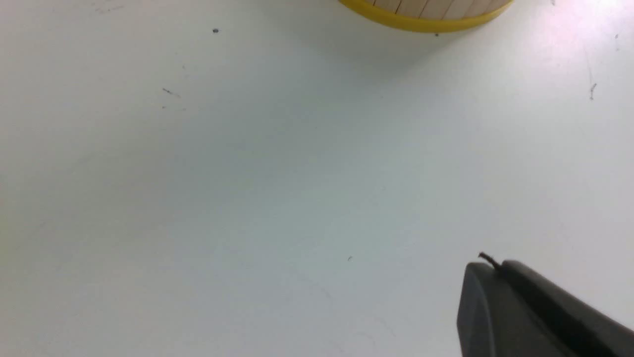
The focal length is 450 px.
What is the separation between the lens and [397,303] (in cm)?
30.3

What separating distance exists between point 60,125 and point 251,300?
0.178 meters

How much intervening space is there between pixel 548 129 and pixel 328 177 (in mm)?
180

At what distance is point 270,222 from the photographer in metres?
0.307

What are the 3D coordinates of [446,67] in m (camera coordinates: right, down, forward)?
(0.102, -0.093, 0.358)

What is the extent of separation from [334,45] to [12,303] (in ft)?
0.921

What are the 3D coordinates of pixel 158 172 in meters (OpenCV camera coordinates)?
(-0.110, -0.008, 0.308)

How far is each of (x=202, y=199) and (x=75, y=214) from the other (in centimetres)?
8.2

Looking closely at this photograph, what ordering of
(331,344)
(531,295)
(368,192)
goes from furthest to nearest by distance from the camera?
(368,192)
(331,344)
(531,295)

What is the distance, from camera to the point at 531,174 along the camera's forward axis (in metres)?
0.341

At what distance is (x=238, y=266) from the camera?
0.976ft

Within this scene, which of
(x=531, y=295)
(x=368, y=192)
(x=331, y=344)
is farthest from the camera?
(x=368, y=192)

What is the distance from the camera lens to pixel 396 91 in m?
0.346

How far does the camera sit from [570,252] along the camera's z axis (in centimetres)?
32.8

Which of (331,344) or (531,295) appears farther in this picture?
(331,344)

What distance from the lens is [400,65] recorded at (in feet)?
1.159

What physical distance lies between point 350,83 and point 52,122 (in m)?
0.213

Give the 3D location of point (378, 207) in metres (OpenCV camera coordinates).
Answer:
(0.042, 0.017, 0.319)

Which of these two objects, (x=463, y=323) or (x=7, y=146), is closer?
(x=463, y=323)

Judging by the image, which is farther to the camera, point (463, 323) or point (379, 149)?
point (379, 149)

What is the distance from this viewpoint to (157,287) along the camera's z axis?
11.35 inches

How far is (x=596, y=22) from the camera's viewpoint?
0.389 metres

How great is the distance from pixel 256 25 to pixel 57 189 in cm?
18.5
